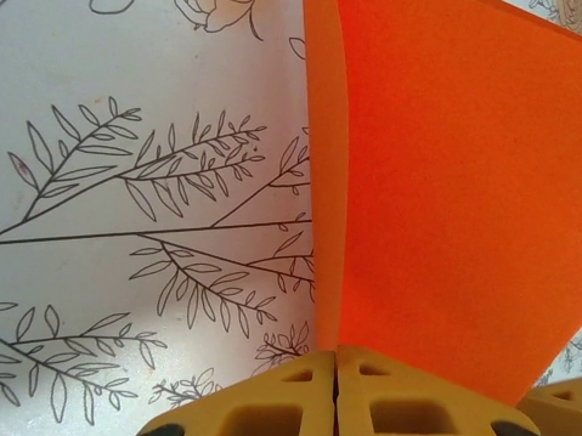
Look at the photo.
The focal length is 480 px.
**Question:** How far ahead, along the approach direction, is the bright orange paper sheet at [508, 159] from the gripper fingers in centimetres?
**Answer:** about 2.2 cm

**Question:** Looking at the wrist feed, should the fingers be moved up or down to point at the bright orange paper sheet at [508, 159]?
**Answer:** up

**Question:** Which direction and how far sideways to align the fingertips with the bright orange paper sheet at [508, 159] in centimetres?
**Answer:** right: 3.5 cm

